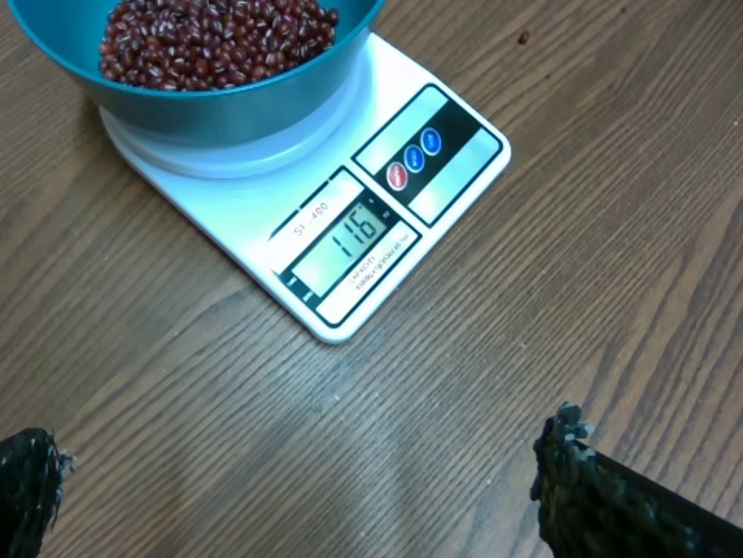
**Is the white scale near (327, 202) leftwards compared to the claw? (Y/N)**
N

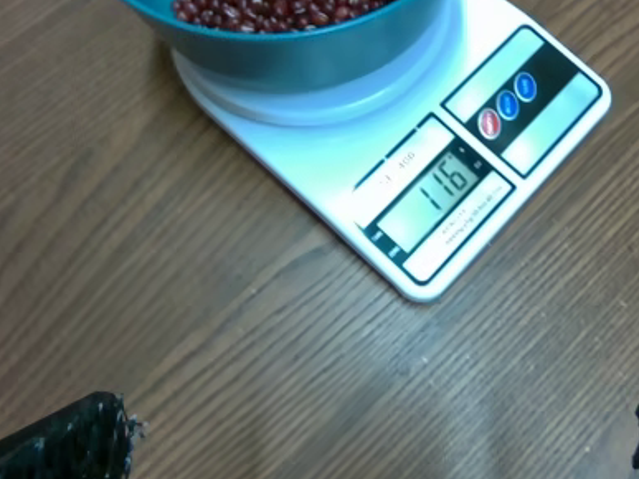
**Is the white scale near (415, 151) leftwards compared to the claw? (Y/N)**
N

